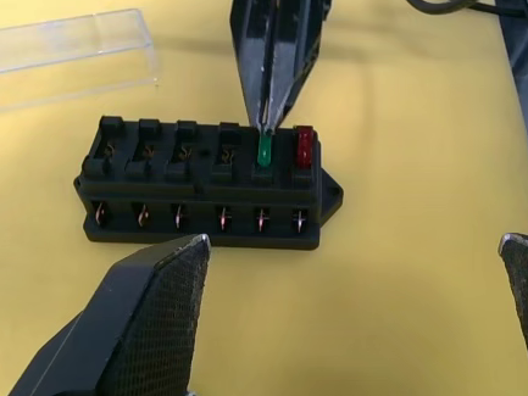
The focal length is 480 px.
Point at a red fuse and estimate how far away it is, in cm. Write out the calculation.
Location: (305, 140)
Edges: (305, 127), (305, 168)
Size in pixels = 168 − 127 = 41 px
Actual size ≈ 1.6 cm
Depth = focal length × actual size / size in pixels = 480 × 1.6 / 41 = 18.7 cm
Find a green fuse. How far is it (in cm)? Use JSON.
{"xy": [265, 143], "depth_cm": 17.4}
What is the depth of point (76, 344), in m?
0.062
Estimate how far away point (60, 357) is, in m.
0.061
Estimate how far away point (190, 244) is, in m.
0.094
